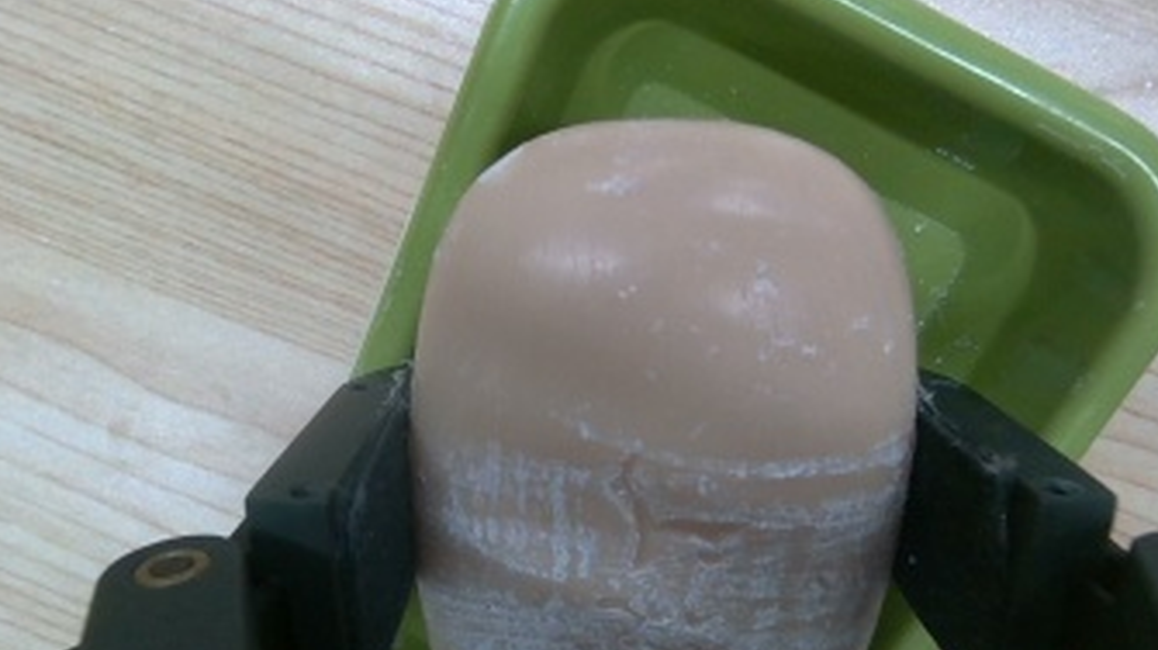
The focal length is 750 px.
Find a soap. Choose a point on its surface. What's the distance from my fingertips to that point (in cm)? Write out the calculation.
Where the fingertips would meet: pixel (663, 437), depth: about 11.2 cm
Soap: pixel (661, 382), depth: about 7.1 cm
Ahead = object depth - fingertip depth = 7.1 - 11.2 = -4.1 cm
Right of the fingertips: about -0.3 cm
Down from the fingertips: about -0.8 cm
Straight-line distance = sqrt(ahead^2 + right^2 + down^2) = sqrt((-4.1)^2 + (-0.3)^2 + (-0.8)^2) = 4.2 cm
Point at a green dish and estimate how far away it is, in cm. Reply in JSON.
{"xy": [1028, 184], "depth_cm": 9.8}
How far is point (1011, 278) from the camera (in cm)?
10.8
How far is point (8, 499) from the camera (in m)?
0.150
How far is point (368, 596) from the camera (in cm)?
7.4
